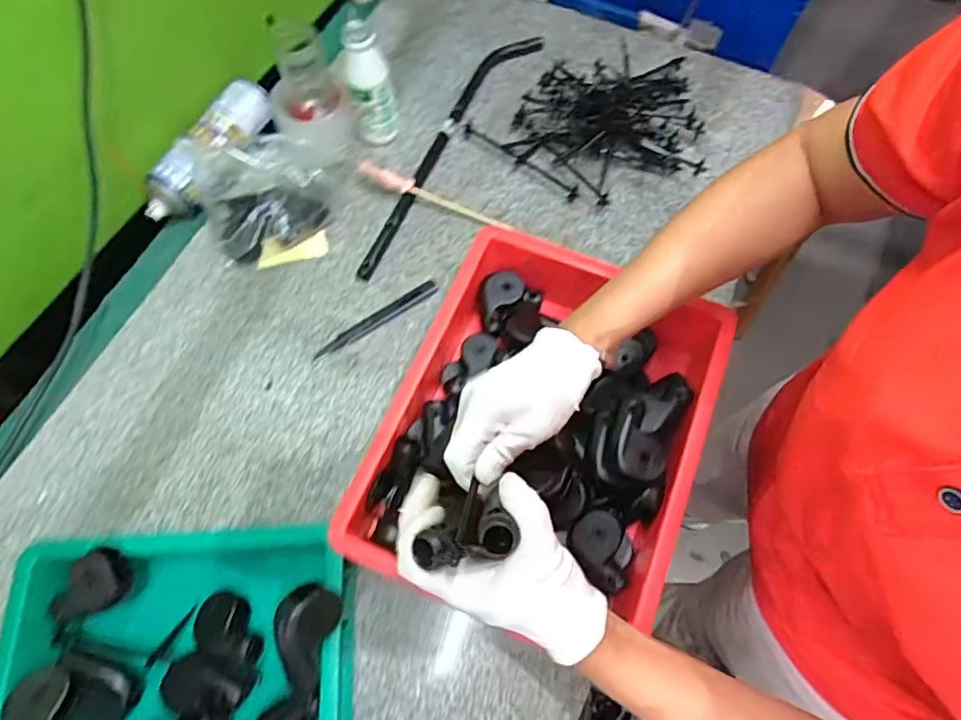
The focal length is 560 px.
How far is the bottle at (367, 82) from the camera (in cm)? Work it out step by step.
Edges: (349, 19), (387, 144)
Physical span parallel to the image plane ≈ 15.3 cm
Span in the image = √((387 - 349)² + (144 - 19)²) = 131 px
Depth = focal length × physical span / span in the image = 560 × 15.3 / 131 = 65.4 cm
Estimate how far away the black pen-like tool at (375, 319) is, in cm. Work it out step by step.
Edges: (313, 358), (436, 283)
Physical span parallel to the image plane ≈ 16.0 cm
Span in the image = √((436 - 313)² + (358 - 283)²) = 144 px
Depth = focal length × physical span / span in the image = 560 × 16.0 / 144 = 62.2 cm
